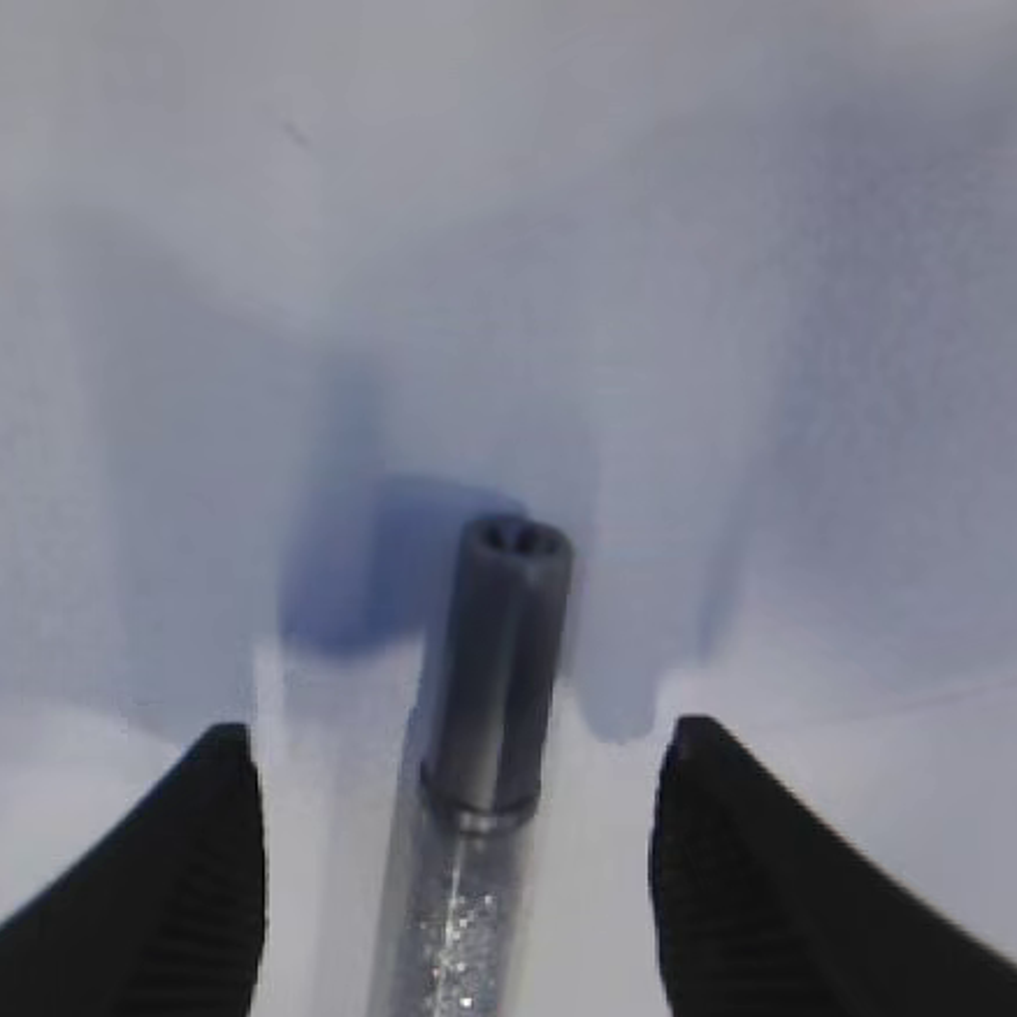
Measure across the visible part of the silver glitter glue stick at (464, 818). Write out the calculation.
Real size ~ 1.4 cm
Edge pixels: (409, 810), (528, 829)
Size in pixels = sqrt((528 - 409)**2 + (829 - 810)**2) = 121 px
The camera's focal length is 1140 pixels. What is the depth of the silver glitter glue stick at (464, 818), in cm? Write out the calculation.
Depth = focal length * real size / size in pixels = 1140 * 1.4 / 121 = 13.2 cm
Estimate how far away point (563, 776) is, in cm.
13.7
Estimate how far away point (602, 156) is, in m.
0.11
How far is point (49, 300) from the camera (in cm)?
11.5
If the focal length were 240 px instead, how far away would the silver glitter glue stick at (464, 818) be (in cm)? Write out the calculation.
Depth = focal length * real size / size in pixels = 240 * 1.4 / 121 = 2.8 cm
